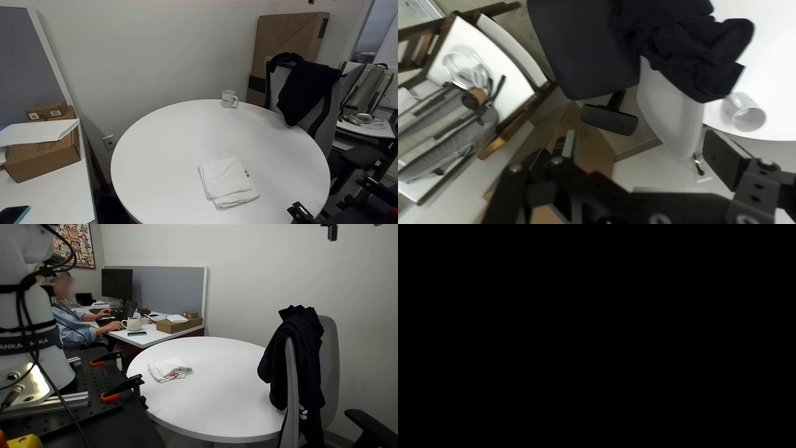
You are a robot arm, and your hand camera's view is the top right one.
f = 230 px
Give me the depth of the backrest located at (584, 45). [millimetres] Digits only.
927
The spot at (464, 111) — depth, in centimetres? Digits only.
107.3
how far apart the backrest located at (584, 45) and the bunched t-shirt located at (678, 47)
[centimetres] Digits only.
65.2
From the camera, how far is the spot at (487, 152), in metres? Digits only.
0.959
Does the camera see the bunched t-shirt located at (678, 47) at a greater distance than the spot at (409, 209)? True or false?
false
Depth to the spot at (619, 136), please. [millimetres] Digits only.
1674
